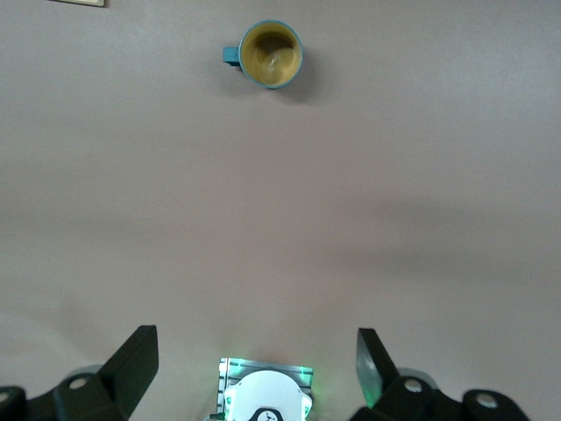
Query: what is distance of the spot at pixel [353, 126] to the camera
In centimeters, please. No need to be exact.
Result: 55
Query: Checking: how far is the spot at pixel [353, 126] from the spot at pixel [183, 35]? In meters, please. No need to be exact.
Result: 0.30
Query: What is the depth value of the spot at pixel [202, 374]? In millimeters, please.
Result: 718
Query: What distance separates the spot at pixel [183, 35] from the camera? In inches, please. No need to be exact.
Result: 20
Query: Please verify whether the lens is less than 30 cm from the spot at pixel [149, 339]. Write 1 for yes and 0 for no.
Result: 1
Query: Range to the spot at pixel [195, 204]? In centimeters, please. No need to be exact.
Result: 60
